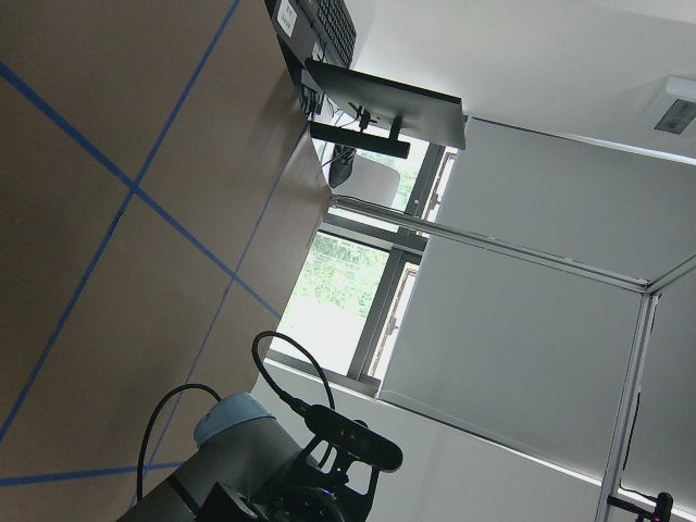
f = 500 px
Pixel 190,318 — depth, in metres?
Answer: approximately 0.93 m
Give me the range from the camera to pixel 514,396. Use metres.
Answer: approximately 2.41 m
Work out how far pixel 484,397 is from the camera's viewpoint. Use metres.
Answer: approximately 2.42 m
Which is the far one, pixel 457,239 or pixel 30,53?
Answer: pixel 457,239
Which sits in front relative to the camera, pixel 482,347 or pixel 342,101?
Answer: pixel 342,101
